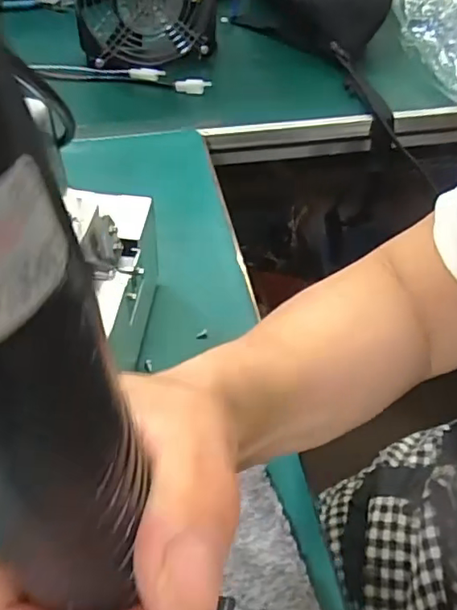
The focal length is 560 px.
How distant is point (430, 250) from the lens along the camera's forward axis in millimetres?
312

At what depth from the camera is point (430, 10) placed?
0.615m

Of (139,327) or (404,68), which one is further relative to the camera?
(404,68)

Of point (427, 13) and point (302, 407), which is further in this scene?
point (427, 13)

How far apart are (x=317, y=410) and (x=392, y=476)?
11.35 inches

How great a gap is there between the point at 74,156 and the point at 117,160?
0.036 meters

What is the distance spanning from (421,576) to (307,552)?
0.159 metres

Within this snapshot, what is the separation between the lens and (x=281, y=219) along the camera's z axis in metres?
1.356

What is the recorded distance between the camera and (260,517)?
11.85 inches

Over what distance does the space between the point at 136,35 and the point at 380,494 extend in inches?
20.44

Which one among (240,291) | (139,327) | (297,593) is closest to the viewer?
(297,593)

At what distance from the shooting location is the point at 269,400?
0.220 m

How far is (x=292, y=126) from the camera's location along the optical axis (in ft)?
1.817

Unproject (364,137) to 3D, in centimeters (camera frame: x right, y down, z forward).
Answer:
(14.6, -18.2, 58.7)

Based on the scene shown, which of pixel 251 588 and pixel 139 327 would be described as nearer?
pixel 251 588

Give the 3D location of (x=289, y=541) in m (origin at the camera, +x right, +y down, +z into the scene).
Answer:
(0.030, 0.117, 0.294)

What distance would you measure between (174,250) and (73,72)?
29.9 centimetres

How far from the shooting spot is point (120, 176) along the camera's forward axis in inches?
18.33

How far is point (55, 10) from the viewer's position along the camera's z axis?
0.718m

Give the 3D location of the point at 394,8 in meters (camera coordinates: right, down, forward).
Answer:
(0.196, -0.351, 0.630)

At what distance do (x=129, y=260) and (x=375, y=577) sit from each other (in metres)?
0.324

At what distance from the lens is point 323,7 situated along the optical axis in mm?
610

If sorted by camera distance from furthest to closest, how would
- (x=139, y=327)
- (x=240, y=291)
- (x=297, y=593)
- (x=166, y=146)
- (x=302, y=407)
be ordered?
(x=166, y=146)
(x=240, y=291)
(x=139, y=327)
(x=297, y=593)
(x=302, y=407)
